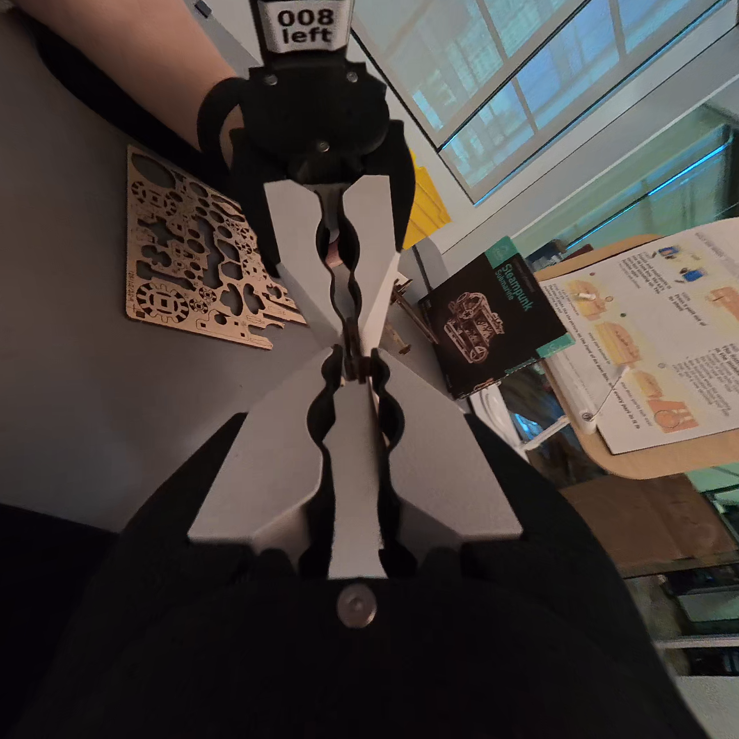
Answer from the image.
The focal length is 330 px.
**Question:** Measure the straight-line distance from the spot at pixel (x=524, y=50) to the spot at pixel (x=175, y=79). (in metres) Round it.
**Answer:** 3.3 meters

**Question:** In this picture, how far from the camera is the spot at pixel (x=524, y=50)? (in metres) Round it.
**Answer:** 2.5 meters

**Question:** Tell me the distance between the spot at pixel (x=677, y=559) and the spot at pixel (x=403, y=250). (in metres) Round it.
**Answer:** 2.7 meters

